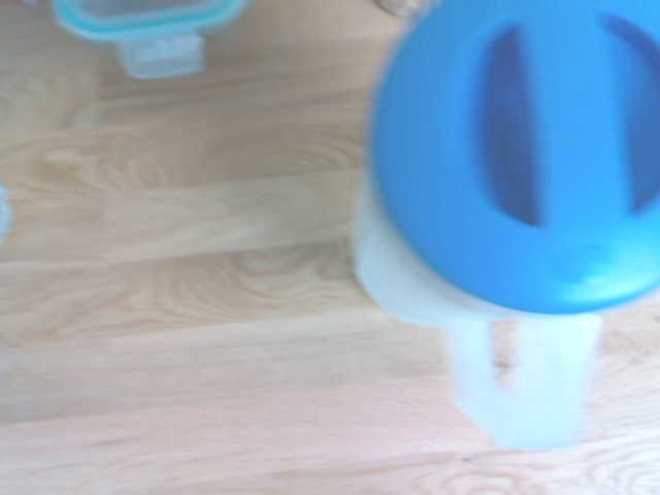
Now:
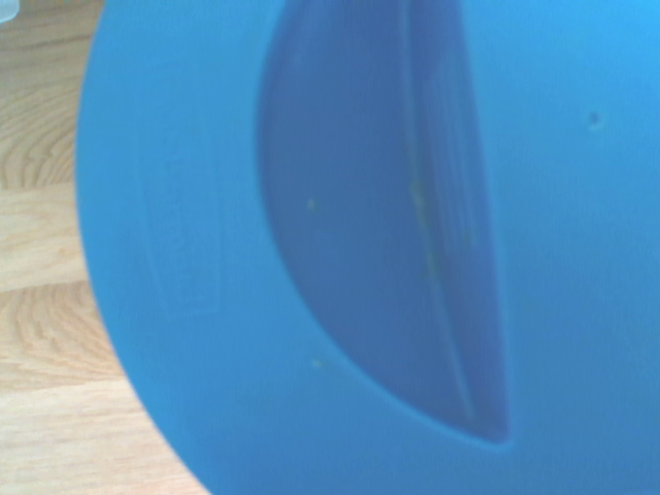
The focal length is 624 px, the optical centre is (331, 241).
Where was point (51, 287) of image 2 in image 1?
[201, 255]
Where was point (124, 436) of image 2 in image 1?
[249, 365]
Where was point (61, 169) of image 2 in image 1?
[211, 173]
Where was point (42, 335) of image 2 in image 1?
[193, 289]
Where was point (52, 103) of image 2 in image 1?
[206, 126]
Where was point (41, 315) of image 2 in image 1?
[193, 275]
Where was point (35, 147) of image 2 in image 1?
[193, 157]
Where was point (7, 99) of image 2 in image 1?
[175, 122]
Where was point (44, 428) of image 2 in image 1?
[192, 356]
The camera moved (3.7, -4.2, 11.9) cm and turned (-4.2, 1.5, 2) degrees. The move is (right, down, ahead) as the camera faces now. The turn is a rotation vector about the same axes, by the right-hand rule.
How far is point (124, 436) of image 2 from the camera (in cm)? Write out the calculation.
In image 1: (249, 365)
Lens distortion: small
Without the rotation = (249, 365) rotated by (4.2, -1.5, -2) degrees = (237, 321)
Parallax in y = 321 − 436 = -115 px
Pixels from centre = 321 − 241 = 80 px
Depth = (focal length × move down − pixels from centre × move ahead) / parallax = (624 × (-4.2) − 80 × 11.9) / (-115) = (-2620.8 − 952) / (-115) = -3572.8 / (-115) = 31.1 cm
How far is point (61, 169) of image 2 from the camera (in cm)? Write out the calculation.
In image 1: (211, 173)
Lens distortion: small
Without the rotation = (211, 173) rotated by (4.2, -1.5, -2) degrees = (189, 130)
Parallax in x = 189 − 61 = 128 px
Pixels from centre = 189 − 331 = -142 px
Depth = (focal length × move right − pixels from centre × move ahead) / parallax = (624 × 3.7 − (-142) × 11.9) / 128 = (2308.8 − (-1689.8)) / 128 = 3998.6 / 128 = 31.2 cm
